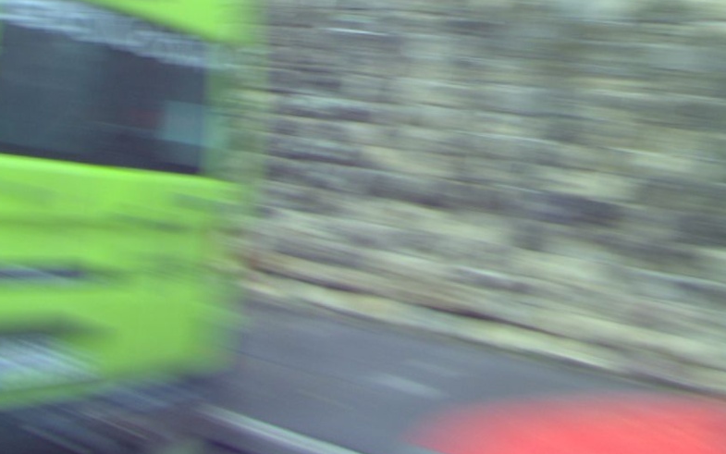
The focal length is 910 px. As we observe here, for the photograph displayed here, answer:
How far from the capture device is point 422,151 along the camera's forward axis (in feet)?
25.2

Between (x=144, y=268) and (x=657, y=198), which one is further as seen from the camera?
(x=657, y=198)

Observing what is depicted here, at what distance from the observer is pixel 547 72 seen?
7.18m

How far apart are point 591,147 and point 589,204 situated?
1.44ft

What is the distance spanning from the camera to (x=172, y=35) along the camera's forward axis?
414 cm

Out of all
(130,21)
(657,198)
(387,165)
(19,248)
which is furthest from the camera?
(387,165)

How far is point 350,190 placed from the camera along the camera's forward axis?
798 cm

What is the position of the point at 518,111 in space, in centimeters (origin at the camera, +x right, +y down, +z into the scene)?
(125, -89, 730)

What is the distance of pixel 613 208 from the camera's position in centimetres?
683

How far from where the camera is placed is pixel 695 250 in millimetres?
6531

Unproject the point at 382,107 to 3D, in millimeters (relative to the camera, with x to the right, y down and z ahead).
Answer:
(170, -1001, 7935)

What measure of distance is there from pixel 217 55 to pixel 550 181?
3.47 meters

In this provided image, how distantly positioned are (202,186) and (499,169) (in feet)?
11.5

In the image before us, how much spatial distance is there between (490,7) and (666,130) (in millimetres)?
1793

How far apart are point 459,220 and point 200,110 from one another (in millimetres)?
3449

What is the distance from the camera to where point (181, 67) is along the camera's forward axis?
4415mm

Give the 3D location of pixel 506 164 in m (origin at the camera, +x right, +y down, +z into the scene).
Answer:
(1.15, -0.49, 7.31)

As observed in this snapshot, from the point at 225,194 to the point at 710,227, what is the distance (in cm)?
370

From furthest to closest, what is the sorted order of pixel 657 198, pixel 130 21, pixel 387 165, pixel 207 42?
pixel 387 165 → pixel 657 198 → pixel 207 42 → pixel 130 21

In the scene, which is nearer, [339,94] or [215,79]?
[215,79]

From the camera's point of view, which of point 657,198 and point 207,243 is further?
point 657,198

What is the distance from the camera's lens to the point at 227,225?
460cm

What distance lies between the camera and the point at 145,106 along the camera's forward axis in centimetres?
397
